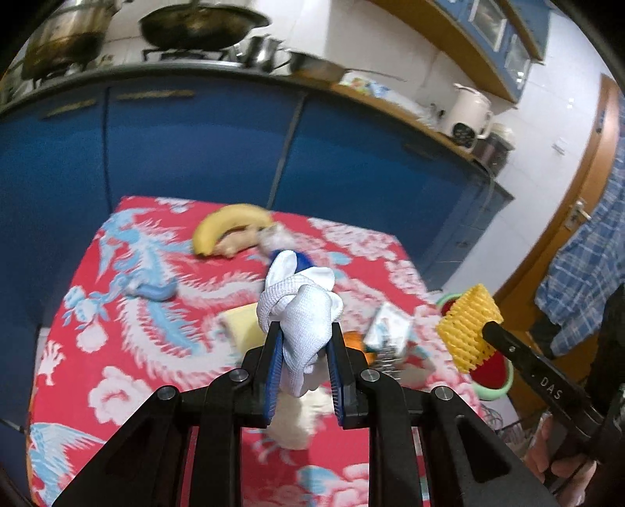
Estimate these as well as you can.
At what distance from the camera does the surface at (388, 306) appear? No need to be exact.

About 0.32m from the camera.

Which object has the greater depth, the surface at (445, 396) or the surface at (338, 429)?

The surface at (338, 429) sits farther back.

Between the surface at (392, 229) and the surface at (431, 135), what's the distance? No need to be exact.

Around 0.35m.

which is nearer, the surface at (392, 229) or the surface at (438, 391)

The nearer one is the surface at (438, 391).

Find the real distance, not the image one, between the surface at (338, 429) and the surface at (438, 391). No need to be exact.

~0.17m

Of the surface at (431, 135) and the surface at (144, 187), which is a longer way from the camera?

The surface at (431, 135) is deeper.

